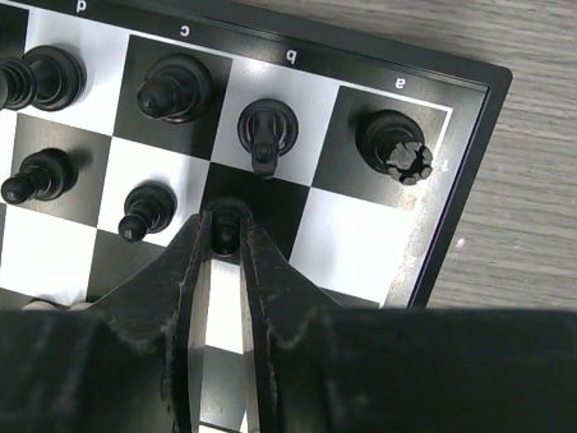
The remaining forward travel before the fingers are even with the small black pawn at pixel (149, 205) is 0.7 cm.
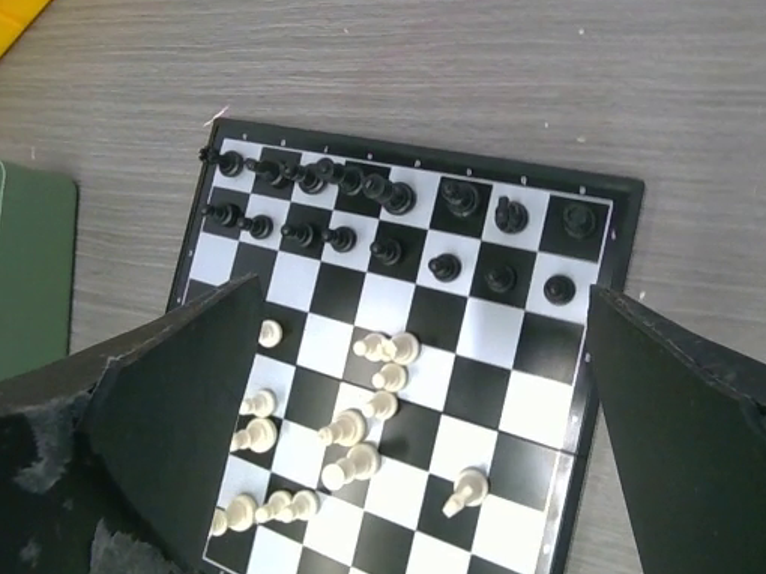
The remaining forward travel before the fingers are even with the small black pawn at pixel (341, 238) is 13.1 cm.
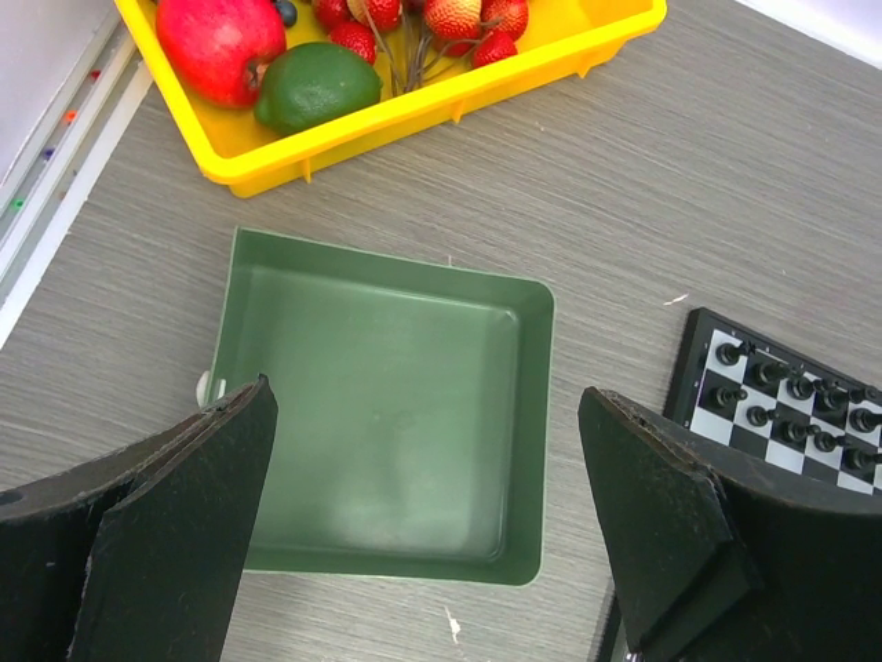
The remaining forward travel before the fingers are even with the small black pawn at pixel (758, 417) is 12.4 cm.
